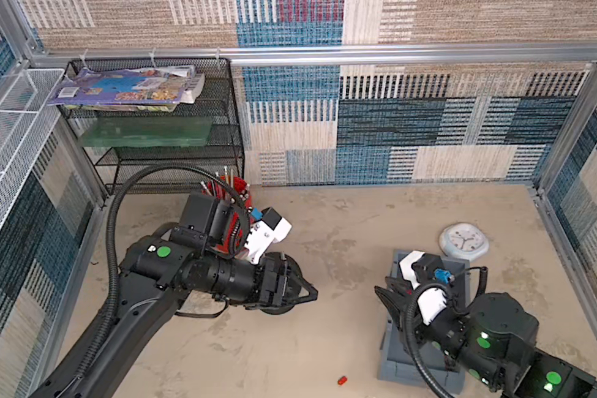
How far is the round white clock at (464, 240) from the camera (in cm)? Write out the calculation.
Physical span ≈ 11.6 cm
Endpoints: (438, 238), (489, 243)
Apparent span = √((489 - 438)² + (243 - 238)²) = 51 px
Focal length ≈ 460 px
Depth = focal length · physical span / apparent span = 460 · 11.6 / 51 = 104.6 cm
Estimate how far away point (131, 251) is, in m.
0.53
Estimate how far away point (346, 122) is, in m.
1.12
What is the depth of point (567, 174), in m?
1.17
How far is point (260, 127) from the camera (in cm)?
112.6
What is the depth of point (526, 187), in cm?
124.8
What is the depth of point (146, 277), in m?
0.51
